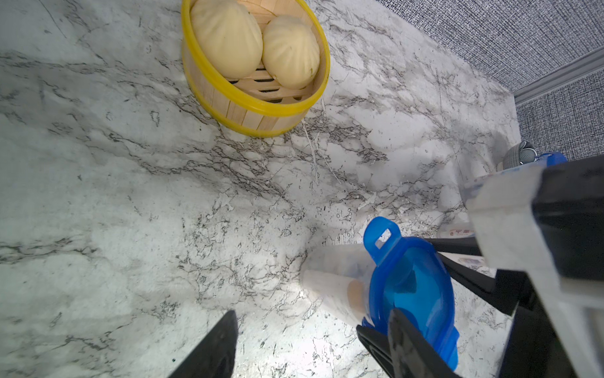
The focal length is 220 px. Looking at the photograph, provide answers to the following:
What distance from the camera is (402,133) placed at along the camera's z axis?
1.316 feet

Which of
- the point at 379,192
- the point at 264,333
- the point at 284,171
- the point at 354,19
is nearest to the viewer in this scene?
the point at 264,333

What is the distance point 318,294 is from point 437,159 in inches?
14.15

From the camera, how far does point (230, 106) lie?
23.1 cm

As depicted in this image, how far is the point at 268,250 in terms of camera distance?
0.852ft

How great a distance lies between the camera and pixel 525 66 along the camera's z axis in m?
0.611

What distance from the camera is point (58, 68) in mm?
208

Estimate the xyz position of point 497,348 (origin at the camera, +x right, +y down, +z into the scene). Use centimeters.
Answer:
(38.6, 29.5, 41.5)

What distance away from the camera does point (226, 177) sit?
0.254 meters

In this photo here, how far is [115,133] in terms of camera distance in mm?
217

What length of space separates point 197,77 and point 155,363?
0.253 metres

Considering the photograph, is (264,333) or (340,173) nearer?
(264,333)

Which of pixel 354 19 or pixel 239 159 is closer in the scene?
pixel 239 159

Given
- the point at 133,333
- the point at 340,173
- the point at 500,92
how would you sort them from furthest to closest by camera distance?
the point at 500,92
the point at 340,173
the point at 133,333

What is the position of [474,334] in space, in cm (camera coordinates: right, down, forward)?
(32.1, 25.3, 39.3)

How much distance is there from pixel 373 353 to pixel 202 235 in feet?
0.608

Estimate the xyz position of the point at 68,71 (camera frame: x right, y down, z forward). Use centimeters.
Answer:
(-21.2, -10.0, 21.1)

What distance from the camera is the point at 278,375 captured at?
0.789ft

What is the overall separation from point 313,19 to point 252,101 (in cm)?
13.6

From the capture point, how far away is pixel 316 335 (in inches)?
10.52

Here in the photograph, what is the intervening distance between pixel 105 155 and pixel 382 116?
37.8 cm

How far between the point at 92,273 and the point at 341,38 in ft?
1.416

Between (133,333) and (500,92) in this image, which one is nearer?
(133,333)
